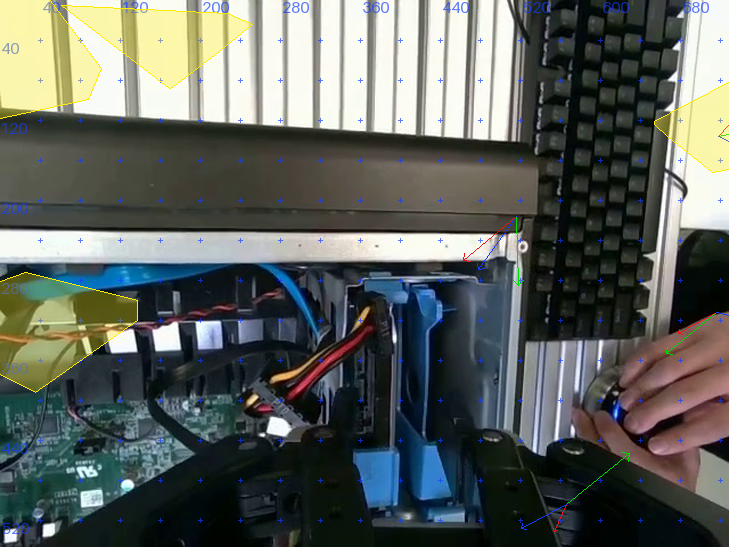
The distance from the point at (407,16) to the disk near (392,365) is 0.272 m.
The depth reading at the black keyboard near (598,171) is 0.343 m.
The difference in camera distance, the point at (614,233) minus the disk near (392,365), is 0.164 m.
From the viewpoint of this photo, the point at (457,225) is 0.174 m away.
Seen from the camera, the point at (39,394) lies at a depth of 0.285 m.
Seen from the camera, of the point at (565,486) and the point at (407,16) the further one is the point at (407,16).
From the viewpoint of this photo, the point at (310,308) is 0.232 m away.
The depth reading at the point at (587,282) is 0.357 m.
